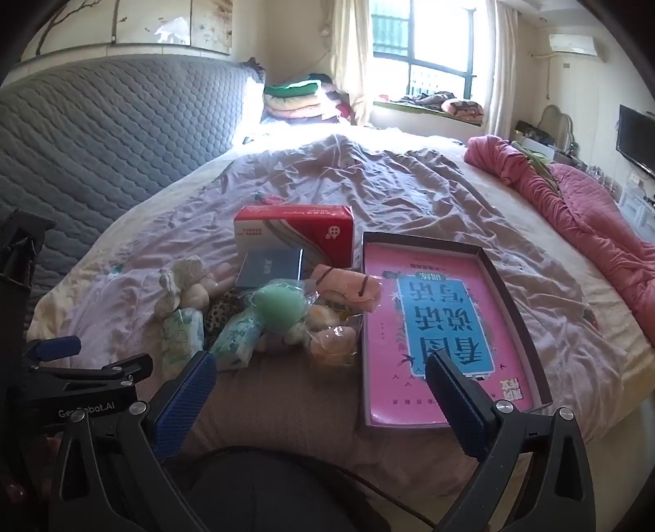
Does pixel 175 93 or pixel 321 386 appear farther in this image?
pixel 175 93

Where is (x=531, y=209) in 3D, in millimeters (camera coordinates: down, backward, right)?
(-259, -666, 764)

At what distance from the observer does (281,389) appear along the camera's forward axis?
0.792 feet

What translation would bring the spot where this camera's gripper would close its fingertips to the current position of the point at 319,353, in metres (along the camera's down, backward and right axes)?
(0.030, -0.095, -0.004)

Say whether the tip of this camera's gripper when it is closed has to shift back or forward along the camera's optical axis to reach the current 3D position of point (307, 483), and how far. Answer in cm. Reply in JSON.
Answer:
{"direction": "forward", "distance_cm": 3.2}

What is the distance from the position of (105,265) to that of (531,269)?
863mm

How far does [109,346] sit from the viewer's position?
0.829 ft

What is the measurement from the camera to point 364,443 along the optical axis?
199 millimetres

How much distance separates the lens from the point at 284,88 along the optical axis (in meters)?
1.502

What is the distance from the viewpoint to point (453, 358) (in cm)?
25.9

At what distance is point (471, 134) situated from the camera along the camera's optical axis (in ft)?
7.483

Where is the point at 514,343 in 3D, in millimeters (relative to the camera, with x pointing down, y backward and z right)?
(86, -265, 262)

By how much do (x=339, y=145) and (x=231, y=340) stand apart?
0.758m

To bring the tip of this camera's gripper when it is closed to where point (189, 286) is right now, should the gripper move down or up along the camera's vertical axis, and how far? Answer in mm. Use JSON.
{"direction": "up", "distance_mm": 29}

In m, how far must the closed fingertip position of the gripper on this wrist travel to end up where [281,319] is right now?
0.107

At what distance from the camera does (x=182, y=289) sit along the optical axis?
272mm

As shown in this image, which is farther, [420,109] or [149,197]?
[420,109]

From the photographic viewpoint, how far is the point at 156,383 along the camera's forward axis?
0.744 ft

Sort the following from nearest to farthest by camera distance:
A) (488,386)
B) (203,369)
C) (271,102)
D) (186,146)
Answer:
(203,369) → (488,386) → (186,146) → (271,102)

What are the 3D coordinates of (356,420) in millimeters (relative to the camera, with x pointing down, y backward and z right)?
(134, -215, 32)

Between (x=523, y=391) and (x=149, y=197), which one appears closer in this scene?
(x=523, y=391)

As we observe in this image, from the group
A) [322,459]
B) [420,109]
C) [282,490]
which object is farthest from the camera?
[420,109]

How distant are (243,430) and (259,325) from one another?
11.4 cm

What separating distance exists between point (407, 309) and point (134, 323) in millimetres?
375

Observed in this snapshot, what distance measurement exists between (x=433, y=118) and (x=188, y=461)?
3.275 m

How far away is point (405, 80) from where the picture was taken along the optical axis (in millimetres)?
2513

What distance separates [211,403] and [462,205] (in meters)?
0.693
